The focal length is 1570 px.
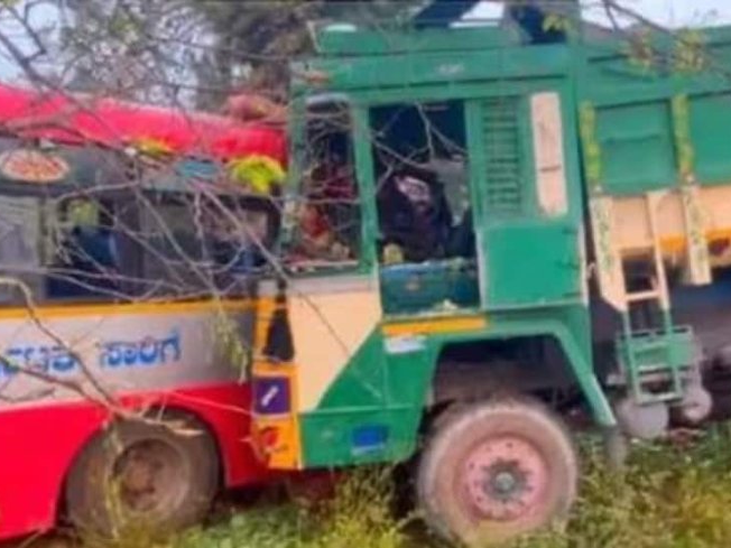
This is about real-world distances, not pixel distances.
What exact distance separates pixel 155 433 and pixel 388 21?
8.63 ft

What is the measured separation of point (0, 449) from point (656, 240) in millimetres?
3179

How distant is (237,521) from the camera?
25.3 feet

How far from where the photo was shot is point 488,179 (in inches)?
285

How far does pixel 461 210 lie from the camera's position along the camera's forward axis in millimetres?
7548

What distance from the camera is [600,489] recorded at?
7586mm

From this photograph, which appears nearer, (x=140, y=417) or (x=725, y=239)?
(x=140, y=417)

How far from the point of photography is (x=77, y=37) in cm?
495

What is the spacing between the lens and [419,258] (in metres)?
7.59

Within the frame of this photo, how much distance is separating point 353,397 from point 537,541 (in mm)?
1074

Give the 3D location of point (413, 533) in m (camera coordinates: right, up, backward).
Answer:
(0.23, -1.25, -7.55)

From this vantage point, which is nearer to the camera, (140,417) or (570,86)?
(140,417)

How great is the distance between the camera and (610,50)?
7.18 m

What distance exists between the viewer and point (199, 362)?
7.61 meters

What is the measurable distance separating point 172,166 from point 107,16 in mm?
542

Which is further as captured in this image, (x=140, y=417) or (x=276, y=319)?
(x=276, y=319)

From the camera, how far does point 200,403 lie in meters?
7.57

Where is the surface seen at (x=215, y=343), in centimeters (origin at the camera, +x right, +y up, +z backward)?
(-73, -34, -761)

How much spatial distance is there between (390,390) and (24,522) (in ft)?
5.81

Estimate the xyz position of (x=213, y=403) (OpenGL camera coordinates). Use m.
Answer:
(-0.73, -0.63, -7.57)

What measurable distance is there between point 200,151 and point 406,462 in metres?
2.22
